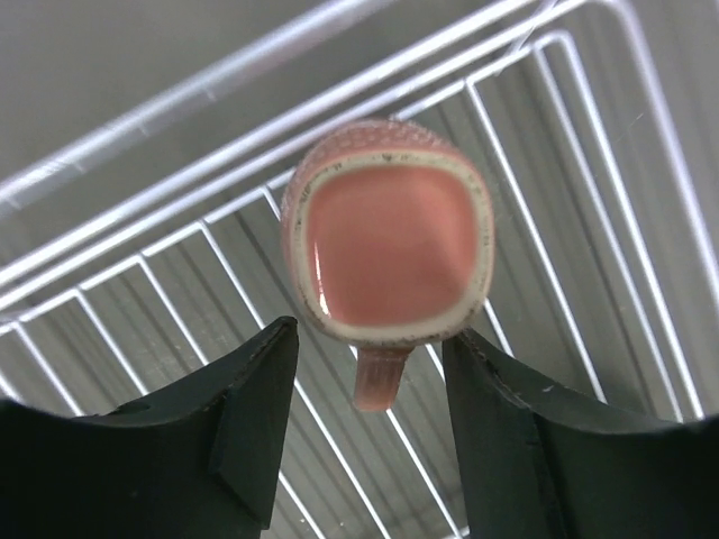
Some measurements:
sensor-to-pixel 665,310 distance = 22 centimeters
straight-line distance pixel 384,199 to pixel 665,310 = 20 centimeters
pixel 384,199 depth value = 9 centimeters
distance camera to pixel 638,291 = 22 centimeters
distant one of pixel 465,407, pixel 181,119 = Pixel 181,119
depth of pixel 478,222 = 9 centimeters
estimated depth of pixel 447,320 = 10 centimeters
distance between pixel 447,320 and pixel 478,222 = 2 centimeters
